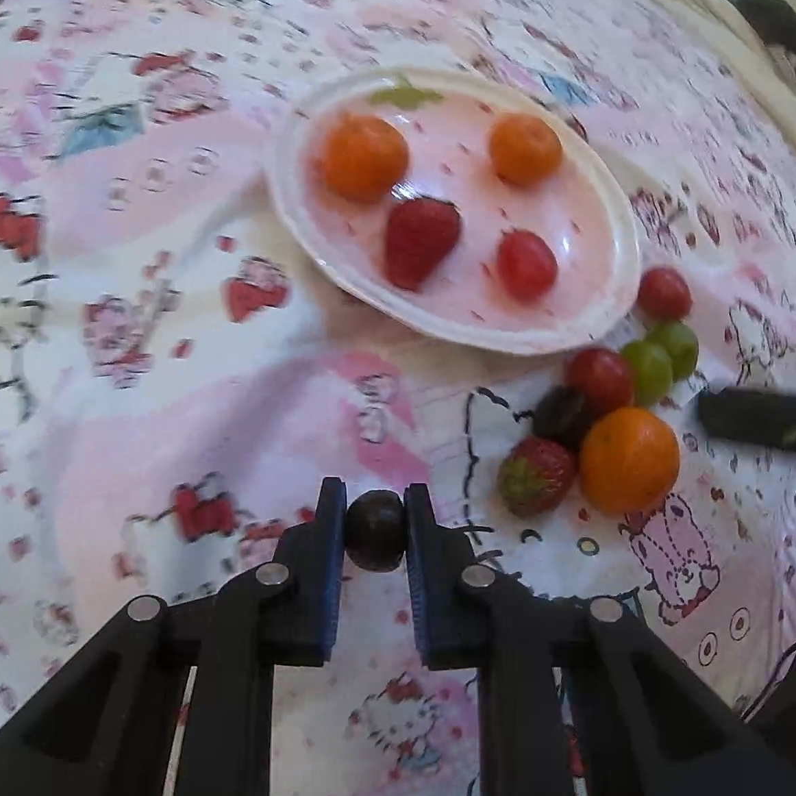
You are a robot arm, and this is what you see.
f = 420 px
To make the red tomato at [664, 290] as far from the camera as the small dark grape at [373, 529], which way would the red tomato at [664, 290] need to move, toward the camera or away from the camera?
toward the camera
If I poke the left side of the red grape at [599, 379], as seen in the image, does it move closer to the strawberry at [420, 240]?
no
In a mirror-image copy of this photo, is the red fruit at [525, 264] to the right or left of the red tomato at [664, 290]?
right
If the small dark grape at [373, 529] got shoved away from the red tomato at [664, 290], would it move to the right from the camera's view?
no
